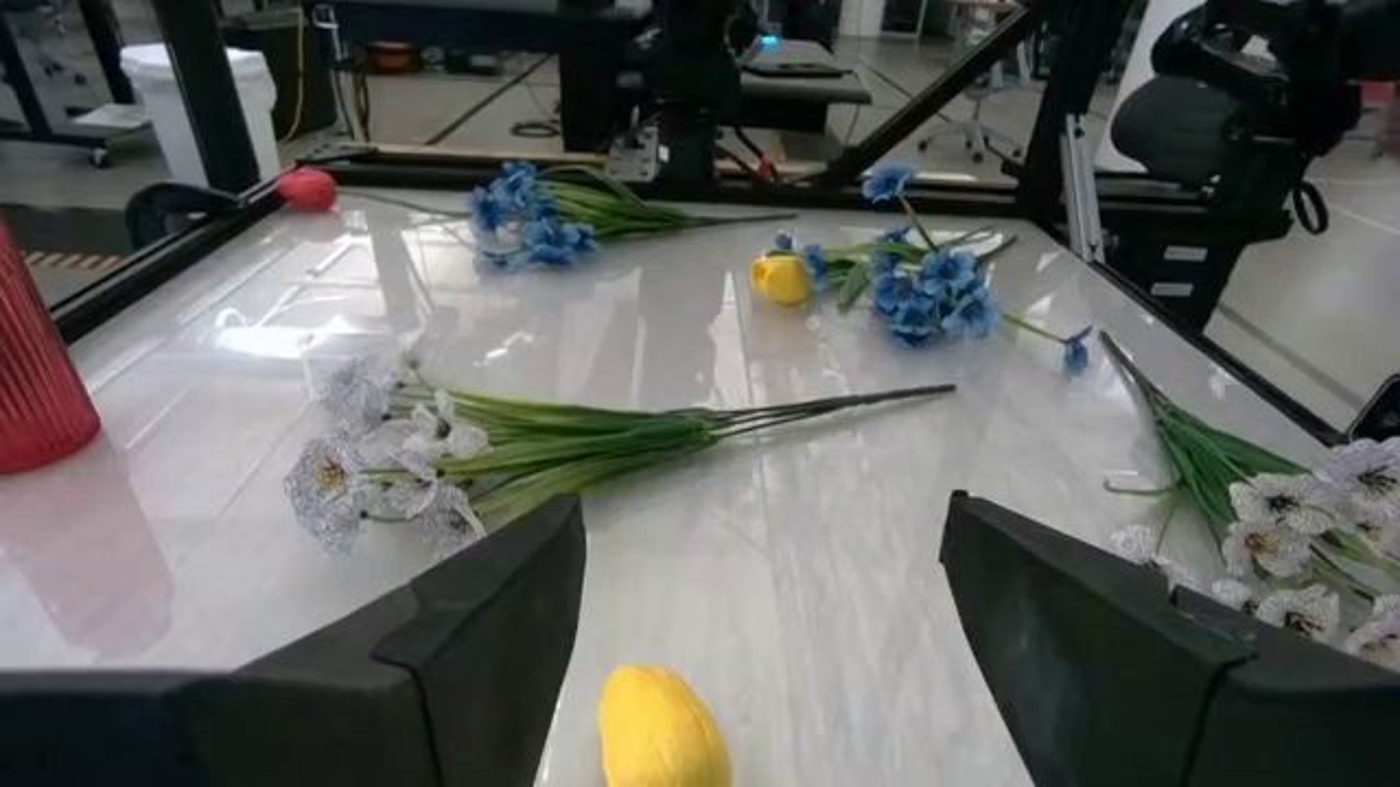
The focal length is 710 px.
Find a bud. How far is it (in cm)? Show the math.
Position in the image: (661, 729)
Edge pixels: (598, 725), (718, 725)
Size in the image = 718 - 598 = 120 px
Actual size ~ 3.6 cm
Distance from the camera = focal length * actual size / size in the image = 710 * 3.6 / 120 = 21.3 cm
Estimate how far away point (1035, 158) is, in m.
0.710
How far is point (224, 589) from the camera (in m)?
0.273
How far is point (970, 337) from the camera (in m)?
0.493
